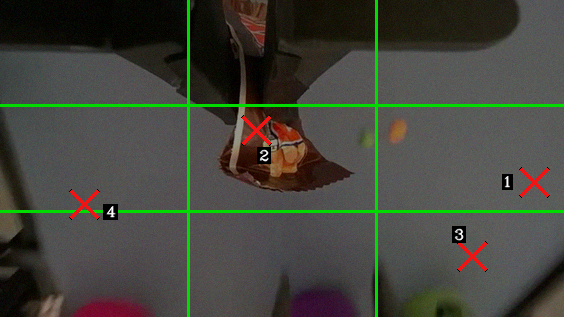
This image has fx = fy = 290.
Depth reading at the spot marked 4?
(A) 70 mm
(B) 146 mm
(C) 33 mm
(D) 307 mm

D

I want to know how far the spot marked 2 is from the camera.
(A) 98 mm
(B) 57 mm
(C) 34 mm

A

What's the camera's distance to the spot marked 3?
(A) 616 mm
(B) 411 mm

B

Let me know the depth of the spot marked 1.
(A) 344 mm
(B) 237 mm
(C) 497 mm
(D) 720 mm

A

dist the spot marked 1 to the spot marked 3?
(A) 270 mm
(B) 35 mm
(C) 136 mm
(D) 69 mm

C

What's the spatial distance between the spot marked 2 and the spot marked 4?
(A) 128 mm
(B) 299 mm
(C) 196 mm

B

